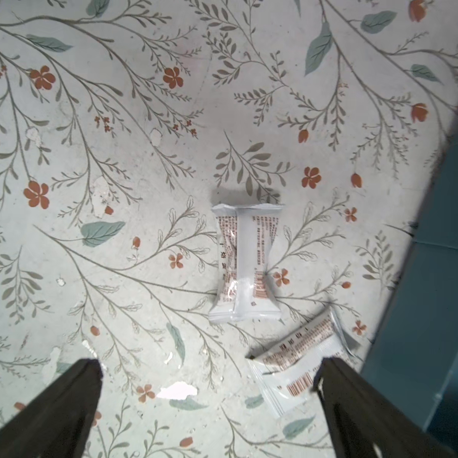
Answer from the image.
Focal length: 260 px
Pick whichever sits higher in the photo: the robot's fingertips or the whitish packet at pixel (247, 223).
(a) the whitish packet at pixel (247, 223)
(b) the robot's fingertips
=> (a)
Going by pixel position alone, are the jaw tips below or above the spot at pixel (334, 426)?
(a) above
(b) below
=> (a)
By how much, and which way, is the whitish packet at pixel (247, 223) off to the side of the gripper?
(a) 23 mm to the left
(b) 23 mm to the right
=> (b)
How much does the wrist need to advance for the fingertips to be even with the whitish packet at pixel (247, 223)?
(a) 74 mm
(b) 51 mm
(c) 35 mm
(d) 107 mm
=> (d)
